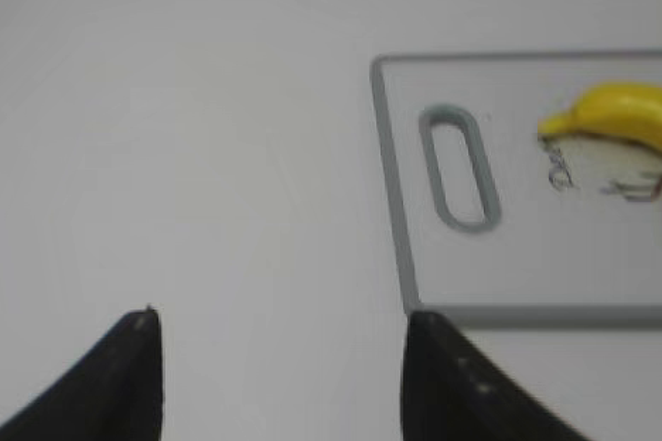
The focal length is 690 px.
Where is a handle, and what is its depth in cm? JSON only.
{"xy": [443, 115], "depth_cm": 49.3}
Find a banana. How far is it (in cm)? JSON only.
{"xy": [657, 116], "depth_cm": 44.4}
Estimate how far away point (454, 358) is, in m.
0.099
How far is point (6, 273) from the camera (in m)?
0.424
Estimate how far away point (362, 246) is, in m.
0.426
